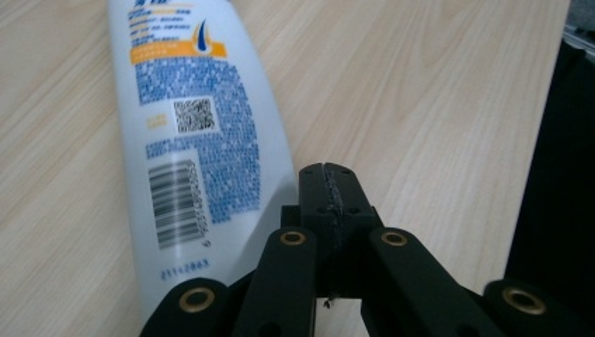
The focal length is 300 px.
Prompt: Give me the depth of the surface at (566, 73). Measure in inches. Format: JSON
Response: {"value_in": 11.2}

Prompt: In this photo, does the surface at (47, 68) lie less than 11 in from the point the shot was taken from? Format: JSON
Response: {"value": true}

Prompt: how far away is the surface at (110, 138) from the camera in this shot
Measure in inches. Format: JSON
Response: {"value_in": 5.4}

